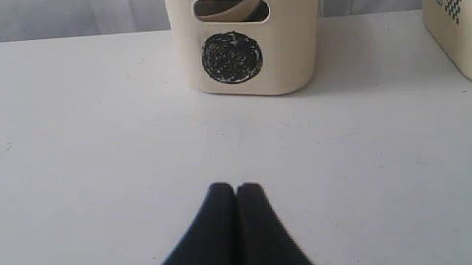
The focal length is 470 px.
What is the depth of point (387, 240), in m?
0.337
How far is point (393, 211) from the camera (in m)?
0.361
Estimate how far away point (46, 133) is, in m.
0.503
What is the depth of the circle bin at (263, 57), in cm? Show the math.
Physical size ≈ 15.5 cm
Edge pixels: (167, 7), (317, 7)
Size in pixels = 317 − 167 = 150 px
Depth = focal length × physical size ÷ size in pixels = 470 × 15.5 ÷ 150 = 48.6 cm
